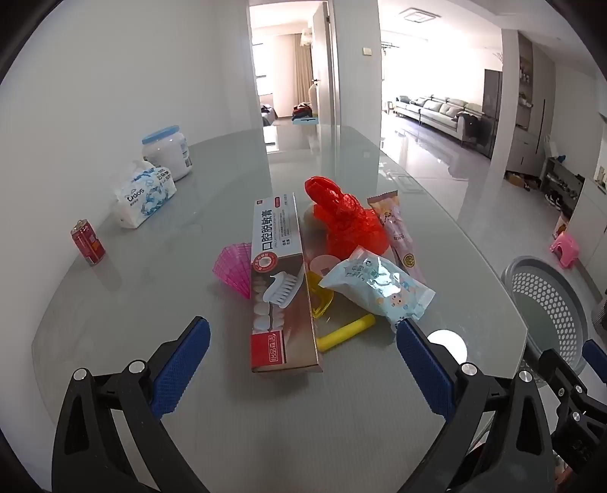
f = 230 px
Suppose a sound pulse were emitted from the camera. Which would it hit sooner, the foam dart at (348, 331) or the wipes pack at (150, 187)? the foam dart
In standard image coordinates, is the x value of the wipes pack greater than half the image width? no
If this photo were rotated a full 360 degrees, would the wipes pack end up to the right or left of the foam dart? left
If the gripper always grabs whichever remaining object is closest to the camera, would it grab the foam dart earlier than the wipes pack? yes
